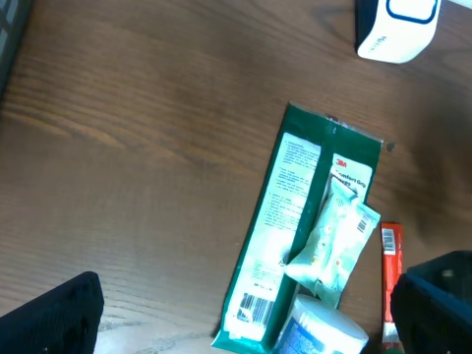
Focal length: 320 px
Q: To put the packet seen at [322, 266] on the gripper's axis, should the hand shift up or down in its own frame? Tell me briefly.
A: The gripper should go down.
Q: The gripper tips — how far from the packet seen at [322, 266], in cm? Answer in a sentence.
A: Measured from the fingertips, the packet seen at [322, 266] is 27.9 centimeters away.
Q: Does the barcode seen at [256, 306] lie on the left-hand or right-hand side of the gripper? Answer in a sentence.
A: From the hand's current position, the barcode seen at [256, 306] is to the right.
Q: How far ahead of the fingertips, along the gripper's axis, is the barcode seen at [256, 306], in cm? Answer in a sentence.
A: The fingertips would draw level with the barcode seen at [256, 306] after a forward move of 18.8 centimeters.
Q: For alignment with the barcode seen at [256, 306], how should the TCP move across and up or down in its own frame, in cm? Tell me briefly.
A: Shift 1.4 centimeters right and 21.6 centimeters down.
